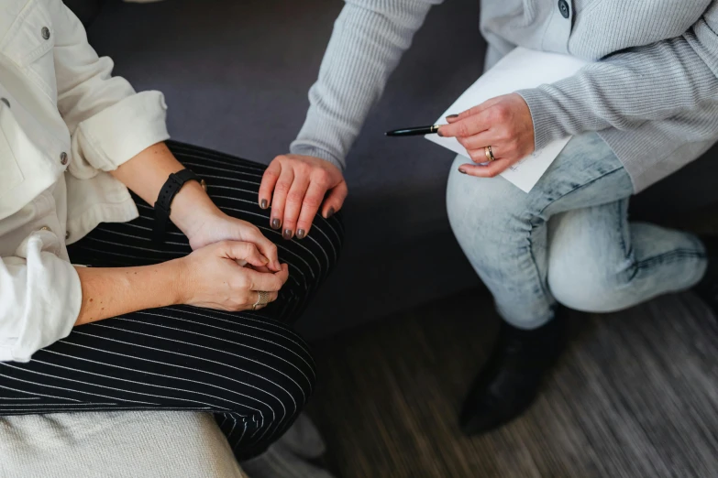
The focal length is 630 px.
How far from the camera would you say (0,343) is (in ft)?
2.44

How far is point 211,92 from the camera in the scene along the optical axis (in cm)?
124

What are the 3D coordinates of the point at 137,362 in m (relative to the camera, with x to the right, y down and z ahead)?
(-0.29, 0.16, 0.83)

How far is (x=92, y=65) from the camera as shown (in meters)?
0.95

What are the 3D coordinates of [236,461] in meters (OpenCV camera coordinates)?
(-0.18, 0.33, 0.92)

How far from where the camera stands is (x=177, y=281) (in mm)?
867

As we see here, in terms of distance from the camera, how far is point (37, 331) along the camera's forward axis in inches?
29.4

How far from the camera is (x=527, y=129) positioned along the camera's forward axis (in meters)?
0.90

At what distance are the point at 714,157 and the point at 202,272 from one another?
1.08 m

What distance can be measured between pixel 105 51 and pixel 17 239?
59 cm

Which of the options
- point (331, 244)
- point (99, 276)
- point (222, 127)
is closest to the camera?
point (99, 276)

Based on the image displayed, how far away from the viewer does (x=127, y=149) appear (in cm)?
94

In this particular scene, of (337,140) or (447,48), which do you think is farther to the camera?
(447,48)

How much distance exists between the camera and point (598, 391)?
1317 millimetres

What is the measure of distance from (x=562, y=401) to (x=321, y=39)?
35.2 inches

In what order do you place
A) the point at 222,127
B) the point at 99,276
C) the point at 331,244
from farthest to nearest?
the point at 222,127, the point at 331,244, the point at 99,276

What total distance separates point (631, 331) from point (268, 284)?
89 centimetres

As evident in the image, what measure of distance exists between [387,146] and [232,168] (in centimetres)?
31

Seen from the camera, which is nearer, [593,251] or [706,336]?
[593,251]

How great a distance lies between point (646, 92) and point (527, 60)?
0.73 ft

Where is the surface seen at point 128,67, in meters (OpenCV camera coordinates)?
(-0.46, -0.34, 1.27)

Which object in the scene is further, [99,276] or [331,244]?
[331,244]

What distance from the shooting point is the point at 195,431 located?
882 mm
